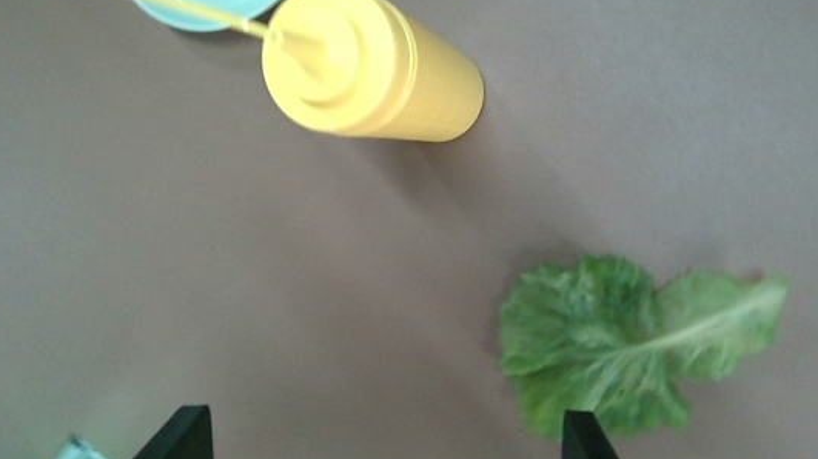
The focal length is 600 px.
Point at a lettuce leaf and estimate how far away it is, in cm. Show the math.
Pixel: (601, 342)
Edge pixels: (501, 347), (767, 347)
Apparent size = 767 - 501 = 266 px
Actual size ≈ 15.4 cm
Depth = focal length * actual size / apparent size = 600 * 15.4 / 266 = 34.7 cm
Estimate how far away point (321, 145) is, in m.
0.430
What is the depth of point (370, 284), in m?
0.425
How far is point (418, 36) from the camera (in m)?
0.272
